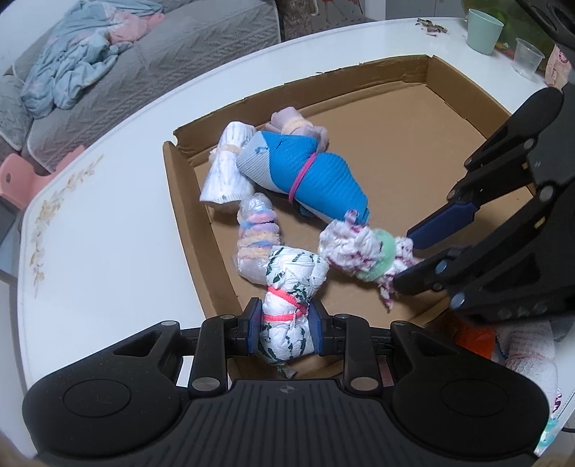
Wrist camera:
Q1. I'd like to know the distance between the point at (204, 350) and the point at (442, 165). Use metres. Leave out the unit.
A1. 0.219

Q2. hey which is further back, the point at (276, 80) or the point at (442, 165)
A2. point at (276, 80)

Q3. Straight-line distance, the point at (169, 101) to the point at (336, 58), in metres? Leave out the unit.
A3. 0.244

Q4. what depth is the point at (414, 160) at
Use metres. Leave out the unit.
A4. 0.196

